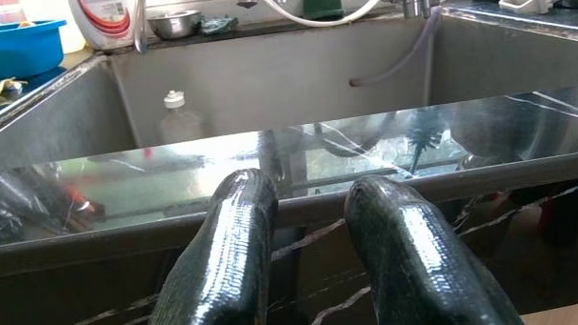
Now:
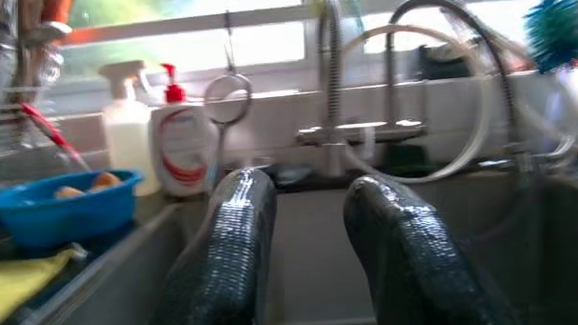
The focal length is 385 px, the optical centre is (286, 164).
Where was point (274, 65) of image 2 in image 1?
out of view
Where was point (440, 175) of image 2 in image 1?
[351, 18]
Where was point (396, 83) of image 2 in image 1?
out of view
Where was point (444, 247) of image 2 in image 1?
on the gripper
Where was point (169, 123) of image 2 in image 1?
out of view
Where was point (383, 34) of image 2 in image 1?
out of view
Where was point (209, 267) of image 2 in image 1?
on the gripper
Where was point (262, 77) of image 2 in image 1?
out of view
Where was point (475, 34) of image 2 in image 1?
out of view
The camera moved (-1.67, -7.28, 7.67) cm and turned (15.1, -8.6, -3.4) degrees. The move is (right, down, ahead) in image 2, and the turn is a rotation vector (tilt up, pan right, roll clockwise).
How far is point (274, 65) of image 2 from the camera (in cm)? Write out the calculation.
Match in image 1: out of view, so can't triangulate
Estimated depth ~ 65.8 cm
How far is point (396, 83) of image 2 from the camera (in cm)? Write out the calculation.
Match in image 1: out of view, so can't triangulate
Estimated depth ~ 53.4 cm
